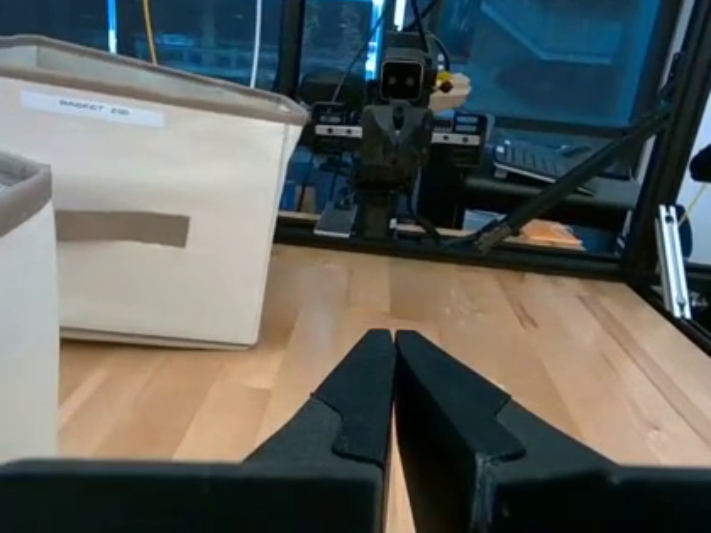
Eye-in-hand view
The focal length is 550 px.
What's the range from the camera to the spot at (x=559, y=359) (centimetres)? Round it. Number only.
54

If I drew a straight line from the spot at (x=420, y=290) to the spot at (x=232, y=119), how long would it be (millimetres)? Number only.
341

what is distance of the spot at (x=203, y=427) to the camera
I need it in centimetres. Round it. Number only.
38

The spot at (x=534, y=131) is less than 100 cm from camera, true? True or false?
false

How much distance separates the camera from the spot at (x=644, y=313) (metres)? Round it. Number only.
0.67

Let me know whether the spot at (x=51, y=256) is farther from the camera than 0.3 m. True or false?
false

